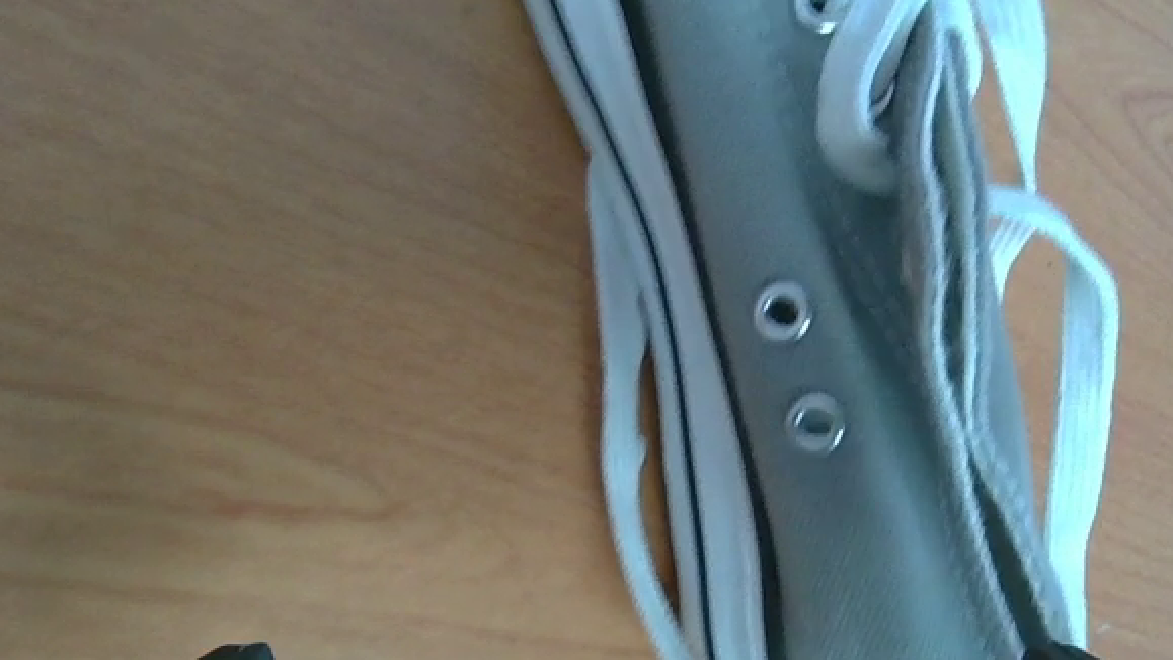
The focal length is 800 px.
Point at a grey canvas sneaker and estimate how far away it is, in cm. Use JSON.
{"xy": [807, 243], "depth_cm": 11.6}
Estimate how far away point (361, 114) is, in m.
0.129
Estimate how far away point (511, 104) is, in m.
0.143
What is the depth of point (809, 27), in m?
0.116
